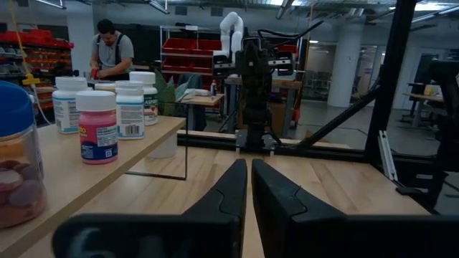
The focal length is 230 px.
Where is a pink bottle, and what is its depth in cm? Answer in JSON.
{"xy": [96, 102], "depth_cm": 24.3}
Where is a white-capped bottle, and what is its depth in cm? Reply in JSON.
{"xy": [130, 90], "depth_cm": 33.0}
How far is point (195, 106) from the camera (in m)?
2.591
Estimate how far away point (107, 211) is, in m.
0.410
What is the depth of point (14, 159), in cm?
14.7
